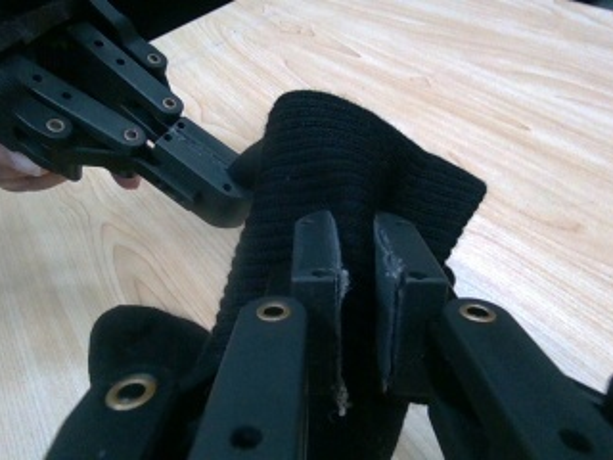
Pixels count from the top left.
Say how far the point at (138, 98) is from the point at (211, 238). In mm, please. Reply in plain English.
Answer: I'd say 139 millimetres.
How far back from the lens is the point at (405, 393)? In mm, please. Reply in plain English.
Answer: About 79 millimetres.
Estimate the distance from the camera to the point at (349, 368). In mm, please. Reply in plain English.
Answer: Depth: 89 millimetres.
The point at (405, 393) from the point at (349, 368), distance? In mm, please. Reply in plain English.
Answer: Approximately 14 millimetres.
Kindly provide the distance between the point at (79, 378) and the point at (8, 240). In mm, please. Reply in plain English.
Answer: Somewhere around 150 millimetres.
Which of the point at (8, 240) and the point at (248, 395) is at the front, depth-wise? Reply in plain English.
Answer: The point at (248, 395) sits closer.
How far does the camera sit from the point at (138, 98)? In mm, please. Reply in plain English.
Answer: It's 160 millimetres away.
